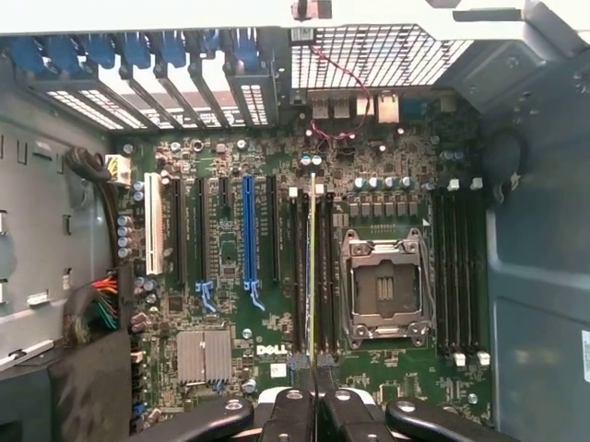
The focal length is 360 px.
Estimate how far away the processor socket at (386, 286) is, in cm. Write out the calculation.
Real span ≈ 8.3 cm
Edges: (386, 241), (387, 337)
Span in the image = sqrt((387 - 386)^2 + (337 - 241)^2) = 96 px
Distance = focal length * real span / span in the image = 360 * 8.3 / 96 = 31.1 cm
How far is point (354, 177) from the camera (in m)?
0.321
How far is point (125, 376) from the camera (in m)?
0.280
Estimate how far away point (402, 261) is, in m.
0.310
